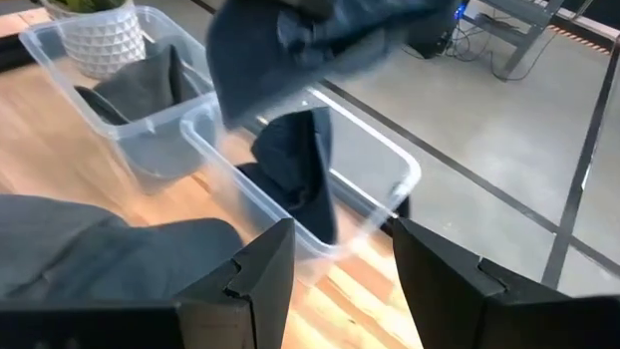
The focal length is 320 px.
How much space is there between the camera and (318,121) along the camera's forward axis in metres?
0.43

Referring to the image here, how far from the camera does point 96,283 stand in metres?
0.31

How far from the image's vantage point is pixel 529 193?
1811 mm

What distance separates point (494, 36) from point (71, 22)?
3.35m

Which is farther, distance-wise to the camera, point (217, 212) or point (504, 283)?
point (217, 212)

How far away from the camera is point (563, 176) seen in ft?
6.41

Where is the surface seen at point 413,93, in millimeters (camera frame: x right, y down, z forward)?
(732, -577, 2282)

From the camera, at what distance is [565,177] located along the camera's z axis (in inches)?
77.01

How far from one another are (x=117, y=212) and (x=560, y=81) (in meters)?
3.49

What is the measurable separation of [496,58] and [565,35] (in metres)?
1.49

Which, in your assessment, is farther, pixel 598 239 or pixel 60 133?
pixel 598 239

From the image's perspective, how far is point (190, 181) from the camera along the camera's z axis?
20.12 inches

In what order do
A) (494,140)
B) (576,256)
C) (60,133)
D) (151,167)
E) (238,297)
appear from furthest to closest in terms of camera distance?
(494,140), (576,256), (60,133), (151,167), (238,297)

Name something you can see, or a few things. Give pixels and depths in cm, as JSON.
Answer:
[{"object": "bin", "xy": [323, 194], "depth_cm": 45.5}]

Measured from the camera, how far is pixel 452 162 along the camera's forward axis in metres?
1.88

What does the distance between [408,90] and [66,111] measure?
212.7cm

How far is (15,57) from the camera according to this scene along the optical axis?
2.030 ft

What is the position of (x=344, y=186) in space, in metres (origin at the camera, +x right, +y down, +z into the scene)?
(0.056, 0.020, 0.524)
